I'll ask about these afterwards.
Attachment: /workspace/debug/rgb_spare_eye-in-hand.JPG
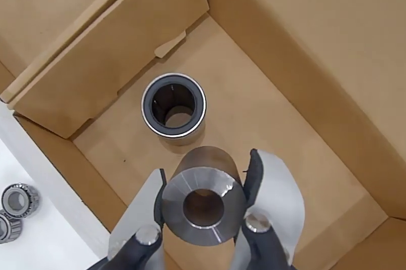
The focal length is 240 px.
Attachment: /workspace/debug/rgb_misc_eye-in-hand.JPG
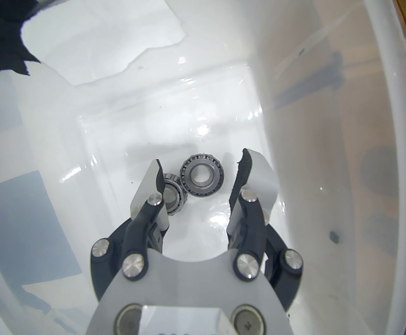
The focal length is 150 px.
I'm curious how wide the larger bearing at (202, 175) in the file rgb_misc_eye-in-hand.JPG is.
38 millimeters.

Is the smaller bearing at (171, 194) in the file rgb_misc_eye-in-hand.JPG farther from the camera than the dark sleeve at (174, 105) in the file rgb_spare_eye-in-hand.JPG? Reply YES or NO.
NO.

